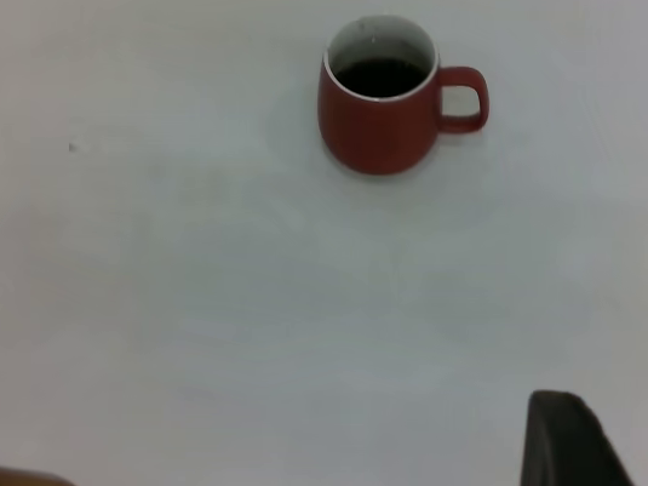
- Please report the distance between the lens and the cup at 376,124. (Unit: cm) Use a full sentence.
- The range from the camera to the cup at 376,124 is 51.3 cm.
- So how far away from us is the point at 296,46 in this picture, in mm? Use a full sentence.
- The point at 296,46 lies at roughly 642 mm from the camera.
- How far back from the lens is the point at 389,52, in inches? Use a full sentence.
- Along the camera's viewing axis, the point at 389,52 is 21.8 in out.
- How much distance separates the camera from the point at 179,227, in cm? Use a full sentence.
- In this image, the depth of the point at 179,227 is roughly 55.6 cm.
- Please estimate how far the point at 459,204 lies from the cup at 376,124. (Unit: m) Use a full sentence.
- The 3D distance between the point at 459,204 and the cup at 376,124 comes to 0.099 m.
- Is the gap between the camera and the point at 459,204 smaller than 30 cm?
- No.
